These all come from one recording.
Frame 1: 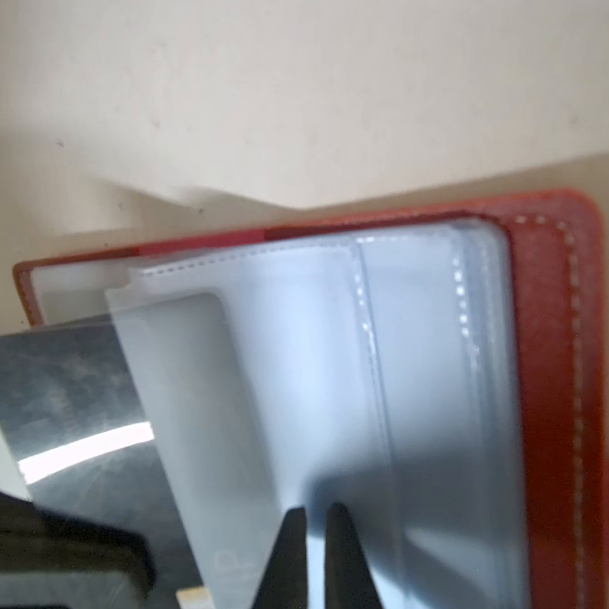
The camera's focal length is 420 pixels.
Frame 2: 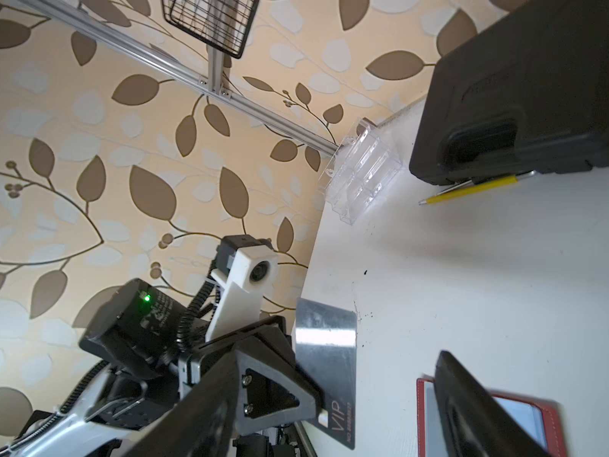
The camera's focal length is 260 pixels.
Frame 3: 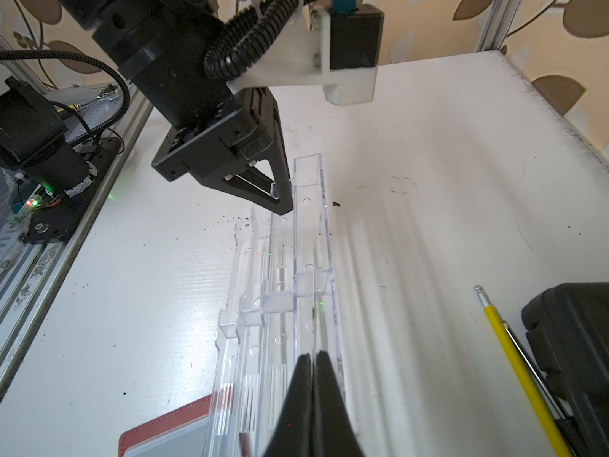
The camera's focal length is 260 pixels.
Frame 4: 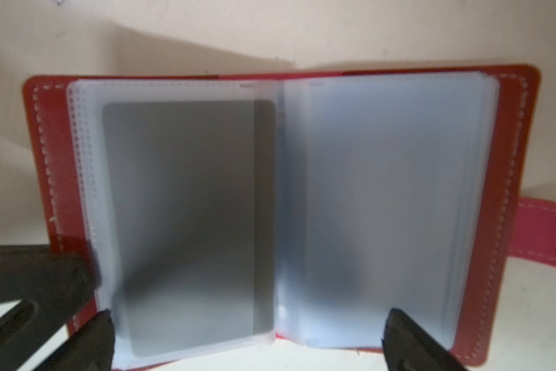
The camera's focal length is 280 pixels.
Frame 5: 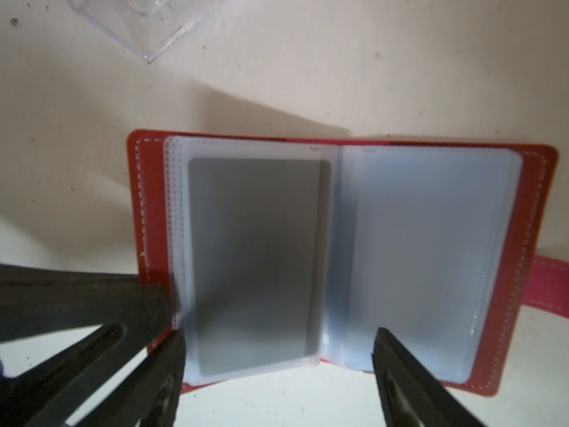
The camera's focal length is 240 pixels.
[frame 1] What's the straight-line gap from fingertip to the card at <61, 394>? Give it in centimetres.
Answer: 6.7 cm.
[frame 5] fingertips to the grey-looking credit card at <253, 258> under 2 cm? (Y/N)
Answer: N.
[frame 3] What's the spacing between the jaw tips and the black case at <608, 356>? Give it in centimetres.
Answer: 21.5 cm.
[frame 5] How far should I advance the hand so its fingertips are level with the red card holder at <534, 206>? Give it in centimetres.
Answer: 2.2 cm.
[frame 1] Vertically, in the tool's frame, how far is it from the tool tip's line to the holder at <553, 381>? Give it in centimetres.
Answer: 4.5 cm up.
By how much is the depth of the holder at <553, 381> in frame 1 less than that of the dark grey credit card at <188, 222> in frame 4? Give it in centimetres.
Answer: 2.2 cm.
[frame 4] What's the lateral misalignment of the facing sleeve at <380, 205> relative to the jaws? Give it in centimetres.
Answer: 4.4 cm right.
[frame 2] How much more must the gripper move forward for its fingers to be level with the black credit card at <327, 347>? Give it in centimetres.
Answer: 6.9 cm.
